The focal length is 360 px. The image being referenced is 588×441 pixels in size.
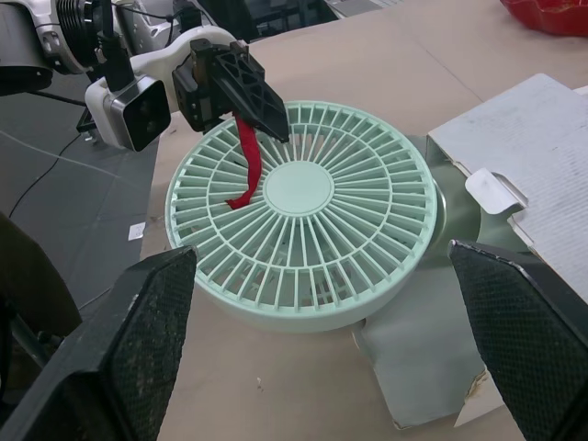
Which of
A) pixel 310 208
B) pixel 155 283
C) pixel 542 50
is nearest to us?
pixel 155 283

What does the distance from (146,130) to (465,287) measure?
22.9 centimetres

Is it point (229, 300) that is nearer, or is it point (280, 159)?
point (229, 300)

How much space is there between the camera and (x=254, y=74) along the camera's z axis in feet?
0.770

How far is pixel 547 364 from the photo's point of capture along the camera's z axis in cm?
6.3

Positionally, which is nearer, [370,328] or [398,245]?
[398,245]

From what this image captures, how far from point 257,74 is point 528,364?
221mm

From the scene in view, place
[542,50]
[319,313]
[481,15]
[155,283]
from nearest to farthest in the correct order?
[155,283]
[319,313]
[542,50]
[481,15]

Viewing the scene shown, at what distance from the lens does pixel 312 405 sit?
0.216m

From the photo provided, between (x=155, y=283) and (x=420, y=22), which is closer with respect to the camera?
(x=155, y=283)

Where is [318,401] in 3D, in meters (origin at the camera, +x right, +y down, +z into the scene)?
(0.014, 0.110, 0.217)

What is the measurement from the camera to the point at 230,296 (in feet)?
0.572

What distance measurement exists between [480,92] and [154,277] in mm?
436

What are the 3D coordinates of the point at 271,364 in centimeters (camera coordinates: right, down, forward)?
(-1.6, 9.6, 23.8)

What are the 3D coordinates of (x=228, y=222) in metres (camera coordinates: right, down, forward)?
(-0.039, 0.001, 0.206)

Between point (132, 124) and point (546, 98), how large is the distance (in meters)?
0.262

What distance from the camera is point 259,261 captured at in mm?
189

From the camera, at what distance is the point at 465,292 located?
9.3cm

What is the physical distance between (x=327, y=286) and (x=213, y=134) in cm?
12.5

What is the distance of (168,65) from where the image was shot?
252 millimetres

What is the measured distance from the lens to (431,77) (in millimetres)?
442

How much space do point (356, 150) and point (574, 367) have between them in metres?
0.186

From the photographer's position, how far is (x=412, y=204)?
7.85 inches
